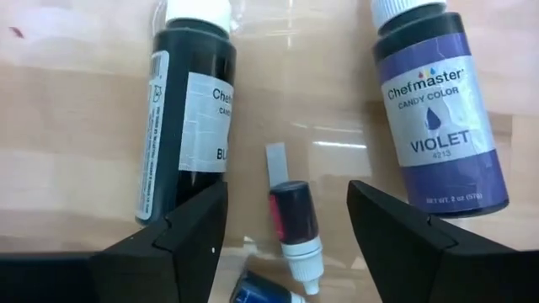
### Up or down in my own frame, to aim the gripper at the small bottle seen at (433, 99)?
It's up in the gripper's frame.

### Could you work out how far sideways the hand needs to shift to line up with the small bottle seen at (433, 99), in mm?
Probably 55 mm right.

